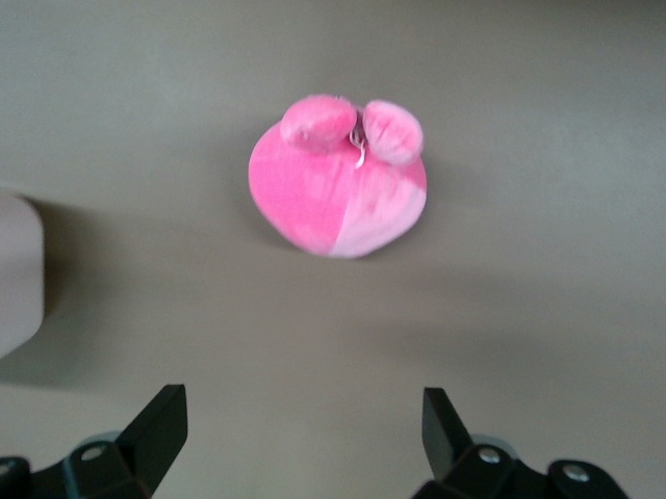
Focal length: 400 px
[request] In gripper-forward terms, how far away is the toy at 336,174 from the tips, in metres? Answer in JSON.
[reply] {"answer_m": 0.214}
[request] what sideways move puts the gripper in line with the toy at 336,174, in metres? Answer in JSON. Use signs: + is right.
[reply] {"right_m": 0.014}
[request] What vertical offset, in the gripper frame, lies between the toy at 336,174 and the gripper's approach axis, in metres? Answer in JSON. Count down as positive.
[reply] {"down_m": -0.105}
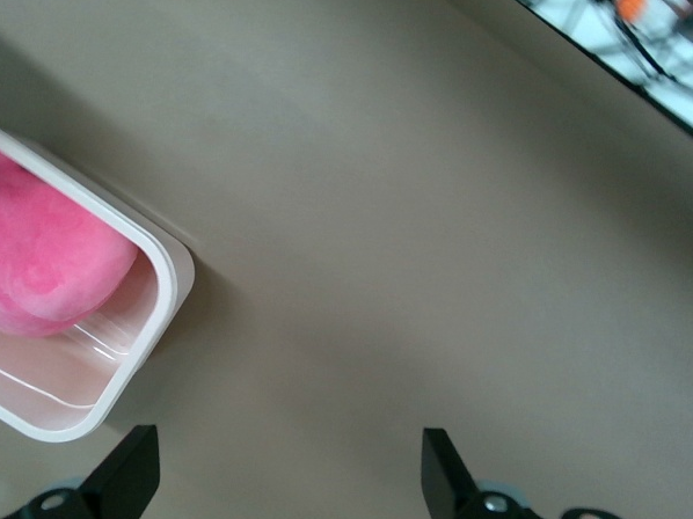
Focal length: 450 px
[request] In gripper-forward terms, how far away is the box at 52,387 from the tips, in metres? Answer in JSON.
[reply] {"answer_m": 0.316}
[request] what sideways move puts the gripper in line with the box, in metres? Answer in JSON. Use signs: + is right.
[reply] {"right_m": -0.284}
